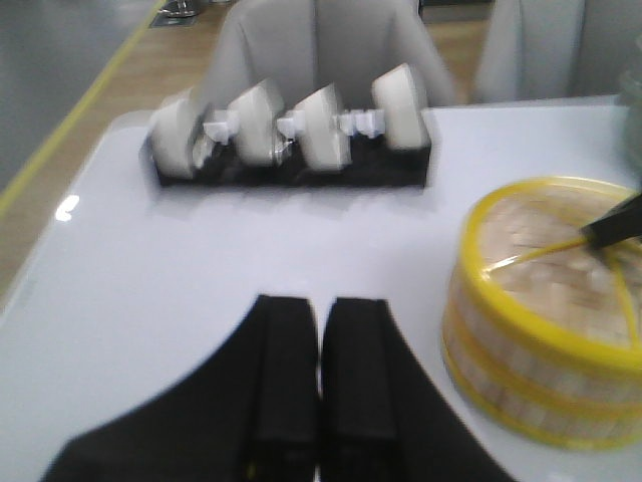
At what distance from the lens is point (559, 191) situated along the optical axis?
1.534ft

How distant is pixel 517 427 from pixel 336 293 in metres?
0.227

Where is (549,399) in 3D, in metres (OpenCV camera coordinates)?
(0.179, 0.142, 0.392)

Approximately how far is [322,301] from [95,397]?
24.6 centimetres

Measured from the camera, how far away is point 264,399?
0.079 m

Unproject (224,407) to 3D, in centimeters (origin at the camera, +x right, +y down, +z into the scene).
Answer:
(-1.4, 2.7, 7.2)

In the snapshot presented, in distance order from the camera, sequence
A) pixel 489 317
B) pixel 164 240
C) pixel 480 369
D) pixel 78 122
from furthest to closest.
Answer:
pixel 78 122 > pixel 164 240 > pixel 480 369 > pixel 489 317

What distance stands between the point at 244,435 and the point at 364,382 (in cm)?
2.4

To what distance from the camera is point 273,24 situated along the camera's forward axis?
937mm

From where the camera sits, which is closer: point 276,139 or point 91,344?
point 91,344

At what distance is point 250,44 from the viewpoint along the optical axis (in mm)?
933

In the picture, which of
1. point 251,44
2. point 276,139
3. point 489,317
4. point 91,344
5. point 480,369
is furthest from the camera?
point 251,44

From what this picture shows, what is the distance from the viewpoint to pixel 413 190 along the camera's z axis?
2.342 feet

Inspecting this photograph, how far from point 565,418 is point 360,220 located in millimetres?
343

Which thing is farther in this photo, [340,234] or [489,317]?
[340,234]

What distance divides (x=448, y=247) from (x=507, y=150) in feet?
0.841

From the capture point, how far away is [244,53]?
3.046 ft

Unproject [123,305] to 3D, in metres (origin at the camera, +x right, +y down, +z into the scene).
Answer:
(-0.225, 0.099, 0.564)

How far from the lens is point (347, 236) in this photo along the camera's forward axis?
643 millimetres

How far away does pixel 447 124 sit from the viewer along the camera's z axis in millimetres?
850

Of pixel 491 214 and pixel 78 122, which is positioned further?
pixel 78 122

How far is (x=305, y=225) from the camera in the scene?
66.2cm

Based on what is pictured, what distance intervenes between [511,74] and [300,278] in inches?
25.63
